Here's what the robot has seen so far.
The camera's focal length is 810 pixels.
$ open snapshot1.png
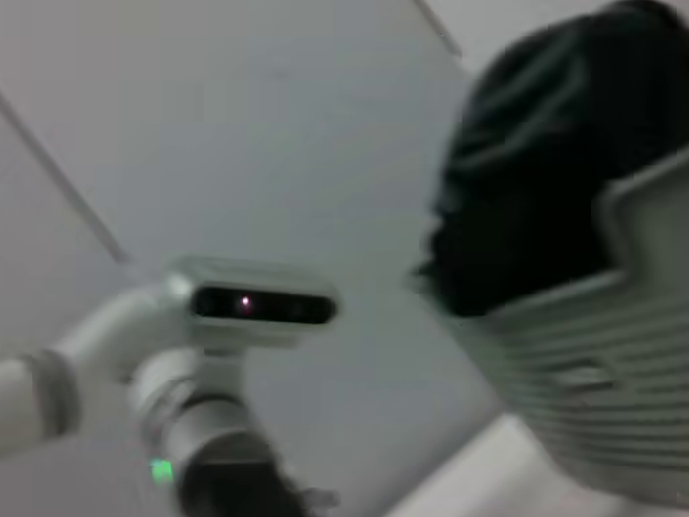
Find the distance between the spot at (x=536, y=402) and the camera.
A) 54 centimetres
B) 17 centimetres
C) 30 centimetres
A
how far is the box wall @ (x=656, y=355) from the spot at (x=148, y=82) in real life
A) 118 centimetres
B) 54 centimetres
B
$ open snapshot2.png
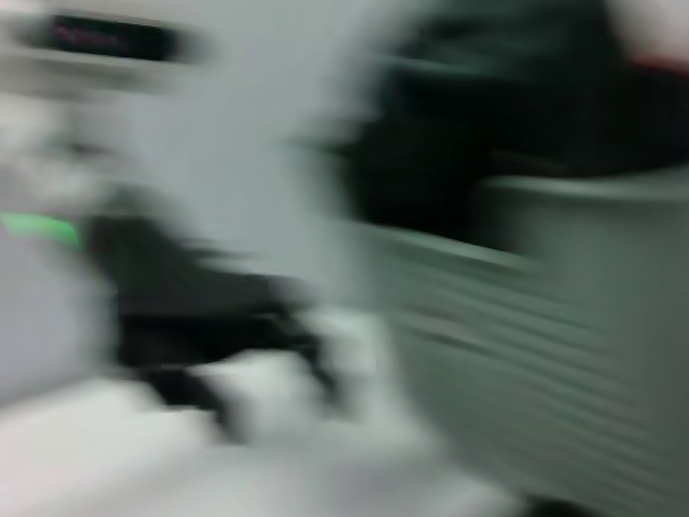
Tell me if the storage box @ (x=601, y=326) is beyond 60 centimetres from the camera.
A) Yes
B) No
B
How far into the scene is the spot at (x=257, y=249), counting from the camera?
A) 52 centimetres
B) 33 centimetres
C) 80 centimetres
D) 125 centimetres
C
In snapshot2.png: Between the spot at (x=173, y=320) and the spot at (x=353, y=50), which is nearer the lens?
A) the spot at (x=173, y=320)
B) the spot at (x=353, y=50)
A
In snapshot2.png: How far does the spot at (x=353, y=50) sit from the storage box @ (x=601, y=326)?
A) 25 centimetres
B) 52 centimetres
B
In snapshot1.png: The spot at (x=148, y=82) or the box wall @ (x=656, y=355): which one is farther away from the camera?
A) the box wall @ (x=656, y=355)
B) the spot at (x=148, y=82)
B
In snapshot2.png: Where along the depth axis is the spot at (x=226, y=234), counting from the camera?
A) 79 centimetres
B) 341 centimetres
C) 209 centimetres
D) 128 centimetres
A
